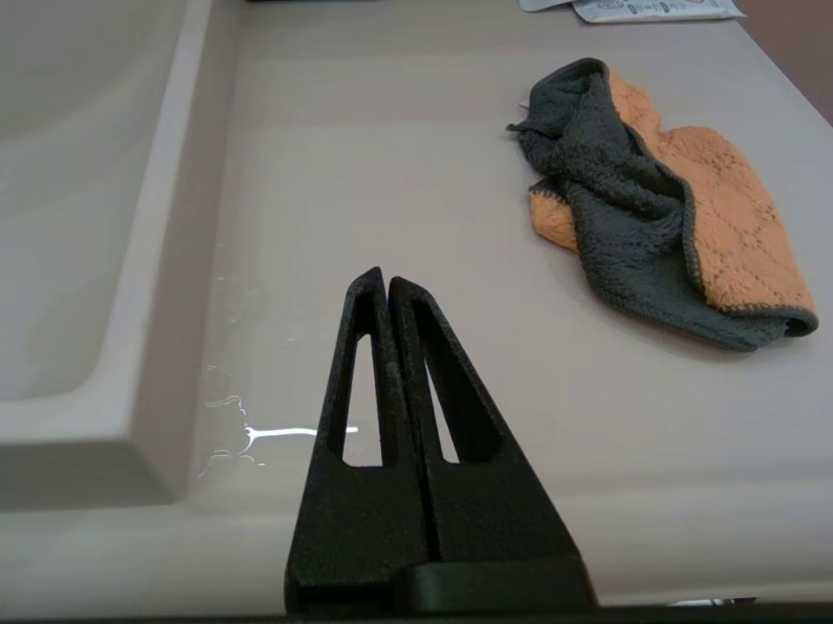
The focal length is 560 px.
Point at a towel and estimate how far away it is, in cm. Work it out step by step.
Position in the image: (651, 200)
Edges: (512, 125), (814, 310)
Apparent size = sqrt((814 - 512)^2 + (310 - 125)^2) = 354 px
True size: about 17.3 cm
Distance = focal length * true size / apparent size = 560 * 17.3 / 354 = 27.4 cm
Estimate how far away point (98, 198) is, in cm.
33.0
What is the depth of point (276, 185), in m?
0.312
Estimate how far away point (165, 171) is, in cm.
24.1
